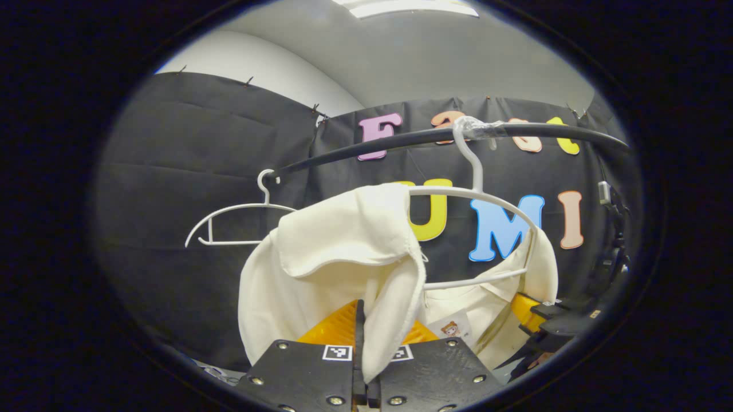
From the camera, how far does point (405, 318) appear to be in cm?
7.7

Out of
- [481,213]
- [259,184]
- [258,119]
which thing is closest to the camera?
[259,184]

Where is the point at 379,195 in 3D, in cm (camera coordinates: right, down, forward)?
(0.9, -1.0, 12.0)

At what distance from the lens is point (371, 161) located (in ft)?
3.397

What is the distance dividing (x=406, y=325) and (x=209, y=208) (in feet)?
3.329

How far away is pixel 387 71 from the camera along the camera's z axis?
5.451 ft

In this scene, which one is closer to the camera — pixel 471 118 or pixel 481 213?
pixel 471 118

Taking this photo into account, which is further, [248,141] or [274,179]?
[248,141]

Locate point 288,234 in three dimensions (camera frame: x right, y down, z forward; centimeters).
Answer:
(-5.2, 2.0, 11.5)

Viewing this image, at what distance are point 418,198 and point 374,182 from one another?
0.279 metres

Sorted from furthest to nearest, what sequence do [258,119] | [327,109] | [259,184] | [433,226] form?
[327,109], [258,119], [433,226], [259,184]

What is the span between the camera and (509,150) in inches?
26.30

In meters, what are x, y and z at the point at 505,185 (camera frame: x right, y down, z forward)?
(0.665, -0.125, 0.673)

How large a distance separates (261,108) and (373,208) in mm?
1352

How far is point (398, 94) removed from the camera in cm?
212.8

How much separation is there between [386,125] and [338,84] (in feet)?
5.598

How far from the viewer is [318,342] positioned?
71 millimetres

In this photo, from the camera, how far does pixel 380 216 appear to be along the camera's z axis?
10.6 cm

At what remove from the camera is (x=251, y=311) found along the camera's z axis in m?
0.100

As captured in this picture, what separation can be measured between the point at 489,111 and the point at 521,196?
0.585 m

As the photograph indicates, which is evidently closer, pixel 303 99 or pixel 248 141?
pixel 248 141

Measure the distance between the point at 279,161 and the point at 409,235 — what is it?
1172 mm

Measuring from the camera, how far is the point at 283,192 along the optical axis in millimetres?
1059
